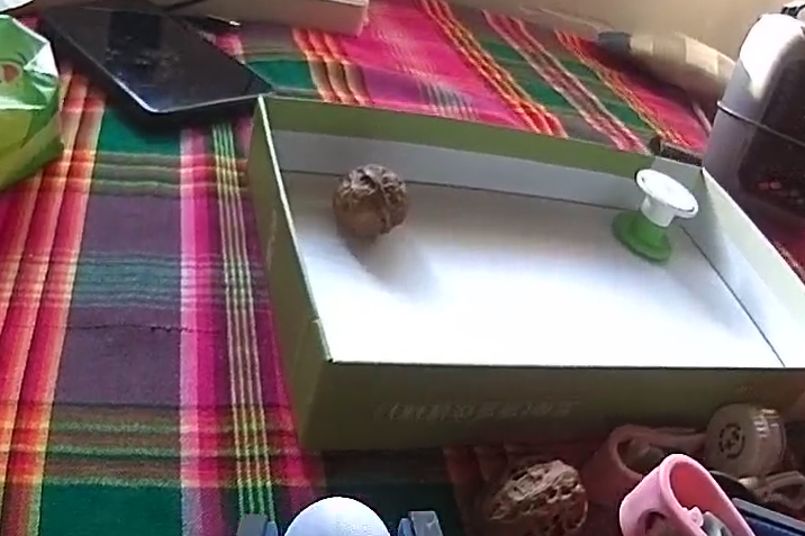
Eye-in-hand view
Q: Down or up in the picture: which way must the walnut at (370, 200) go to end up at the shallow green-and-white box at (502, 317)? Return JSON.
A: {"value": "down"}
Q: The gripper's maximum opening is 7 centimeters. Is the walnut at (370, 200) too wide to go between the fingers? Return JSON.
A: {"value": false}
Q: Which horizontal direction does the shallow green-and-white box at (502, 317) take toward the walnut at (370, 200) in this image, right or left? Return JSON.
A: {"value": "left"}
